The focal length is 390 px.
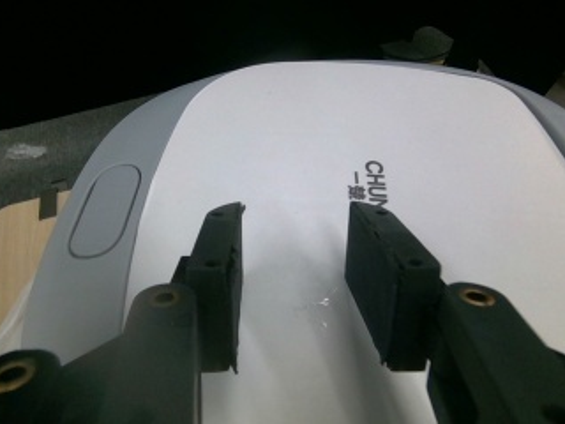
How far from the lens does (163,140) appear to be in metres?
0.15

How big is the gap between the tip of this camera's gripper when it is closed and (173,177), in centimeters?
5.5

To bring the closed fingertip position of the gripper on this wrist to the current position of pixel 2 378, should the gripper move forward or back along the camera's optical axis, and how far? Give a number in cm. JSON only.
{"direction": "back", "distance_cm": 6.2}

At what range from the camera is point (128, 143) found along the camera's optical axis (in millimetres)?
156

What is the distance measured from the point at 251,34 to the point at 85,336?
136.9 cm

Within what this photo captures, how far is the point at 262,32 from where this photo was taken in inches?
52.11

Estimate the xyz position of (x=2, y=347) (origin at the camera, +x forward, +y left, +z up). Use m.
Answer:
(0.129, 0.098, -0.047)

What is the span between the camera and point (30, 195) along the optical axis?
1.32 m

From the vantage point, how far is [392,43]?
175.5 cm

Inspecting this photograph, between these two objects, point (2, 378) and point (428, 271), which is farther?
point (428, 271)

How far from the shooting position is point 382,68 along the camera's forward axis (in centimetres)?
18.3

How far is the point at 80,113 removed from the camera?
1.56m

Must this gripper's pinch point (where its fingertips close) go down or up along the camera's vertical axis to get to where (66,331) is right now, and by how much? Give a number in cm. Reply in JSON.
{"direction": "down", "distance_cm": 3.0}

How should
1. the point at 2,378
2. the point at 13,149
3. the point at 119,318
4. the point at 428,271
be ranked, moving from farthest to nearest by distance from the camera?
the point at 13,149 → the point at 119,318 → the point at 428,271 → the point at 2,378

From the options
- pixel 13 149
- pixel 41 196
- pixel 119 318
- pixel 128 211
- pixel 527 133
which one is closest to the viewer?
pixel 119 318

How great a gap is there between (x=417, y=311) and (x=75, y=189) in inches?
5.23

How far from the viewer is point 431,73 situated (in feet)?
0.59

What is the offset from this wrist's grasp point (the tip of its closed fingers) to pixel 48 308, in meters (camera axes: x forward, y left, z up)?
(0.005, 0.077, -0.024)

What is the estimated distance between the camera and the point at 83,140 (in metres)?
1.47

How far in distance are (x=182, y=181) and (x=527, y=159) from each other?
0.425 ft

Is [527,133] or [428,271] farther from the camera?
[527,133]

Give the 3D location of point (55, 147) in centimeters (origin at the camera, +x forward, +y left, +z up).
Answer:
(145.0, 88.9, 25.3)

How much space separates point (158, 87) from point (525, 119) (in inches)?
55.39

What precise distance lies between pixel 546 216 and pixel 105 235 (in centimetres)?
15.1

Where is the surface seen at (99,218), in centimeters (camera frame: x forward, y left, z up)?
(13.4, 6.5, -0.2)

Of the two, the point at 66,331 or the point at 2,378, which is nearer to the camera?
the point at 2,378

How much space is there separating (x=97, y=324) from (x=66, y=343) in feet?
0.04
